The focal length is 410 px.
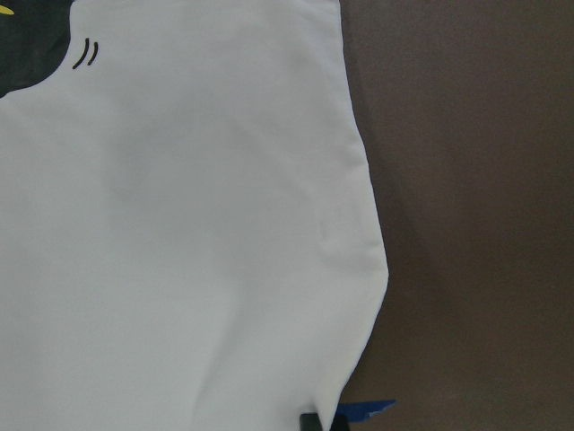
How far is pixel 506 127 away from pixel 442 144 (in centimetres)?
3.5

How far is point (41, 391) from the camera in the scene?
0.785ft

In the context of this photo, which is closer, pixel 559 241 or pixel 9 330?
pixel 559 241

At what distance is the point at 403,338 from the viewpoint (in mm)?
224

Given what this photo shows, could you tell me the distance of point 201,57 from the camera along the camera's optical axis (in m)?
0.249

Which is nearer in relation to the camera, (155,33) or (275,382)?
(275,382)

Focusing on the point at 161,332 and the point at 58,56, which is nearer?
the point at 161,332

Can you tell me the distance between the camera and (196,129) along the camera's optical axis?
247mm

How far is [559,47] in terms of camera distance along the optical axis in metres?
0.228

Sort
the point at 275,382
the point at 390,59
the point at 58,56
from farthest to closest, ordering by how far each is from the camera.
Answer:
the point at 58,56, the point at 390,59, the point at 275,382

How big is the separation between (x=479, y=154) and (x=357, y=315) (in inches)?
4.35

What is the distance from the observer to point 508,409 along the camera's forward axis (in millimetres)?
215

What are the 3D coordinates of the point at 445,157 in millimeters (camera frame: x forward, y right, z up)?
(230, 87, 31)

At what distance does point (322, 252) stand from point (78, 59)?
0.624ft

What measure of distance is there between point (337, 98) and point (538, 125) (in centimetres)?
11.0

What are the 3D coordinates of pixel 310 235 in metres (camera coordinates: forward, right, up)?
(0.232, 0.013, -0.012)

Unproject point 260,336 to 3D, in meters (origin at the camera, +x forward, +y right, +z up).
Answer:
(0.225, -0.015, -0.066)

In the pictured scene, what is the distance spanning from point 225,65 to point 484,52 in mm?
149

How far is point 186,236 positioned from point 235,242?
0.030m

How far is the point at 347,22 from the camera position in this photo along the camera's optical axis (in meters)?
0.243

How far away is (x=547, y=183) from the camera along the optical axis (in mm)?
223

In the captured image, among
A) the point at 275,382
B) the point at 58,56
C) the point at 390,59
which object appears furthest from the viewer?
the point at 58,56

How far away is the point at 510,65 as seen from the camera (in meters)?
0.230
